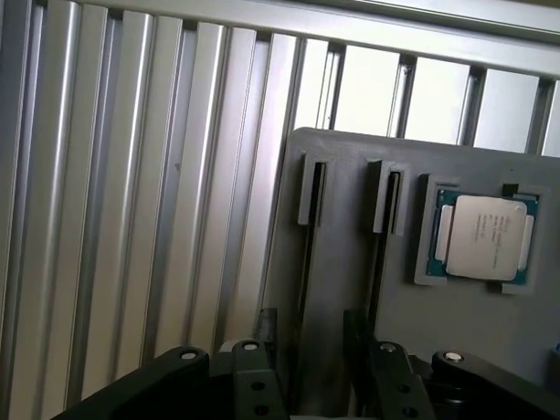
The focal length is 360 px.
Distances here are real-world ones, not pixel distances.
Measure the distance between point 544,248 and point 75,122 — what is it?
269mm

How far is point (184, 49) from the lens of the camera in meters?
0.199

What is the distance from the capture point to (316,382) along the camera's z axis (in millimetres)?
198

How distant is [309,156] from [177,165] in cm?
7.7

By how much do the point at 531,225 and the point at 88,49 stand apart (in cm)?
25.4

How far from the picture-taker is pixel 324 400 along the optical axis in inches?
7.80

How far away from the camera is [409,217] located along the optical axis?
19.3 centimetres

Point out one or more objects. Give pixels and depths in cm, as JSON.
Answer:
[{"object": "processor chip", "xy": [483, 235], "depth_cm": 18.2}, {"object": "holder", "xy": [342, 268], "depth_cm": 19.5}]

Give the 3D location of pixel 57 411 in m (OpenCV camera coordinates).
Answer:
(-0.129, 0.116, 0.204)

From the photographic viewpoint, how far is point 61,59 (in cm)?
19.6

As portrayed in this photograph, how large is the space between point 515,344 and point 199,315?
0.590 feet

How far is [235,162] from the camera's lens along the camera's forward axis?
201mm

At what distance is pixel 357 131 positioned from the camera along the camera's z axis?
20.0 centimetres

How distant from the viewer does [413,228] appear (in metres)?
0.194

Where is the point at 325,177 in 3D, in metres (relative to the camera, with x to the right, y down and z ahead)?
(0.022, -0.015, 0.170)
